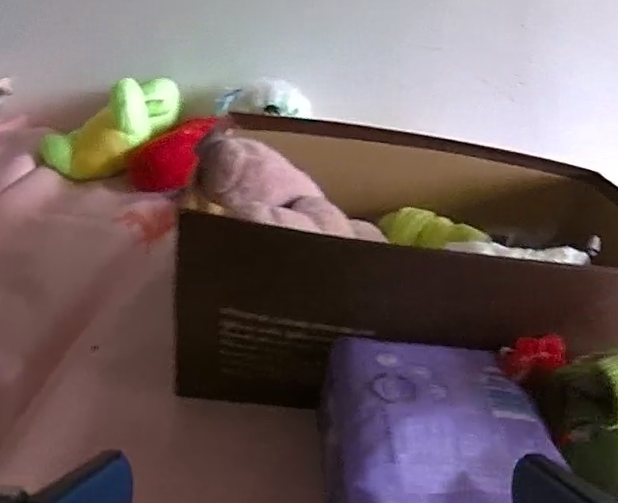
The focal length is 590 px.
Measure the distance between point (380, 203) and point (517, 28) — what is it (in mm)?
355

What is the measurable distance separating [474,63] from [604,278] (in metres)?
0.48

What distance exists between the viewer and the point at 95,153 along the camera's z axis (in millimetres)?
591

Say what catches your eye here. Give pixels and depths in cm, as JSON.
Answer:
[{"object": "box", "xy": [389, 312], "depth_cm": 27.3}, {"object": "sheet", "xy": [9, 342], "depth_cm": 35.7}, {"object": "glossy purple plastic pack", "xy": [430, 462], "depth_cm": 20.7}]

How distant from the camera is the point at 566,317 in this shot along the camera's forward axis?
0.28 metres

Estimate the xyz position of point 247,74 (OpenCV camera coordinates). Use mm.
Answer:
(-77, -221, 715)

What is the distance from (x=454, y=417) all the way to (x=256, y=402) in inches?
4.65

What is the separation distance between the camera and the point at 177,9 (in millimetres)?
686

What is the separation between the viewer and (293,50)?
696mm

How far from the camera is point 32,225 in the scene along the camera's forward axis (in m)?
0.50

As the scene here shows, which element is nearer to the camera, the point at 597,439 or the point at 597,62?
the point at 597,439

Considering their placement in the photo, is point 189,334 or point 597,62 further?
point 597,62

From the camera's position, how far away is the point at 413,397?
23.9cm

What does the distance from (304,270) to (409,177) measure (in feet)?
0.75

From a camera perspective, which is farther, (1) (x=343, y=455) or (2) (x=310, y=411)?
(2) (x=310, y=411)

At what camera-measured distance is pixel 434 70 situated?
2.263 ft

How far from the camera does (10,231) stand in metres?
0.48

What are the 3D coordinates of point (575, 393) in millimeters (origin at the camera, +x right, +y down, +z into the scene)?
(119, 61, 238)
